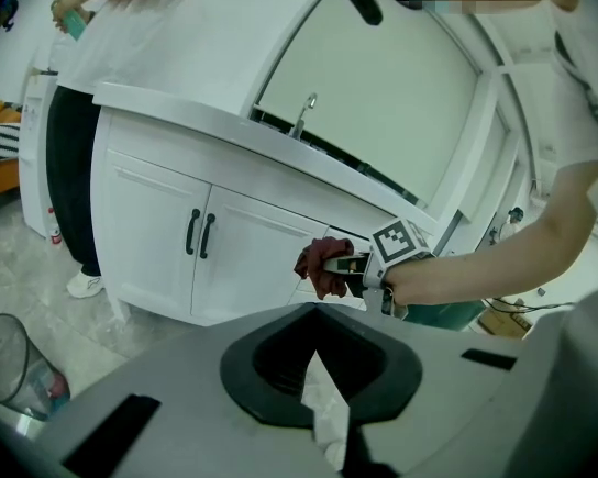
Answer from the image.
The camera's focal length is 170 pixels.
Question: Tell me the distance between the point at x=444, y=169 and the point at x=340, y=206. Measure in centimetres.
Answer: 136.4

Question: From where the camera sits, does the point at x=188, y=188 lie nearer than the point at x=424, y=124? Answer yes or no.
Answer: yes

Question: How much distance separates the camera from the point at x=444, y=169 in centimetres?
Answer: 101.9

